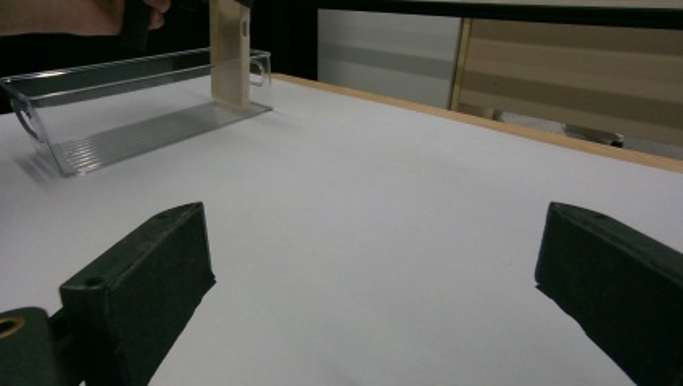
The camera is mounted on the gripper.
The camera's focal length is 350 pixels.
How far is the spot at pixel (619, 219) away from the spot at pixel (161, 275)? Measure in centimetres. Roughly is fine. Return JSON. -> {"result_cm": 31}
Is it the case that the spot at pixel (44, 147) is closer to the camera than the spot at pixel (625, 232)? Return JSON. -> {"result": false}
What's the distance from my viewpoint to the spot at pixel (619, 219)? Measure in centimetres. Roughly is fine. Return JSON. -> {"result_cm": 26}
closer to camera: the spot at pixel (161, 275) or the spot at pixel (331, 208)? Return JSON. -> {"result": "spot at pixel (161, 275)"}
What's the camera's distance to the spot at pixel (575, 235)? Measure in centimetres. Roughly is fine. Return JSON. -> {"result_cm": 8}
